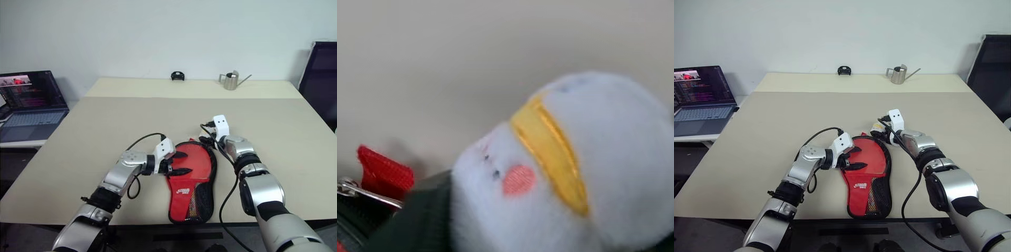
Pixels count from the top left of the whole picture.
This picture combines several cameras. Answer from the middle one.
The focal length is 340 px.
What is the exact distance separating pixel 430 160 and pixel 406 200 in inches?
1.57

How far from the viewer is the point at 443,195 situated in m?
0.081

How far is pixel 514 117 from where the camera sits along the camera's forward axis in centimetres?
8.3

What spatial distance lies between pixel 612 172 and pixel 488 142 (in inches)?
1.24

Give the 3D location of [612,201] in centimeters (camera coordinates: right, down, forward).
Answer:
(2.1, 1.5, 6.6)

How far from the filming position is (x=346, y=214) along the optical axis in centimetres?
9.8

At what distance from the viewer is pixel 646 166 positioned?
0.067 meters

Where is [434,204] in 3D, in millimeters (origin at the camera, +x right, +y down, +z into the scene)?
(-16, 18, 77)

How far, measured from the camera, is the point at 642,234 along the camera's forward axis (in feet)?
0.225

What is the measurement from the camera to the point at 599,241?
67 mm

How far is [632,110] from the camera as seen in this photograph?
0.239 ft

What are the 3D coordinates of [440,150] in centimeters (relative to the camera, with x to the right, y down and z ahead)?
(-2.3, 0.9, 11.8)

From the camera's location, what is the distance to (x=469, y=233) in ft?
0.252

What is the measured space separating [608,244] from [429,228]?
38mm

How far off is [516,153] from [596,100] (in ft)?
0.070

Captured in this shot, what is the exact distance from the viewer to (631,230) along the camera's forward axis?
0.068 metres

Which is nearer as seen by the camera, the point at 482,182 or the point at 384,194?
the point at 482,182

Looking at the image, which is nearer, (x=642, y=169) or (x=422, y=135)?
(x=642, y=169)

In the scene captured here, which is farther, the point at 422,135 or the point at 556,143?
the point at 422,135

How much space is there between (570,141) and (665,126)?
0.022m
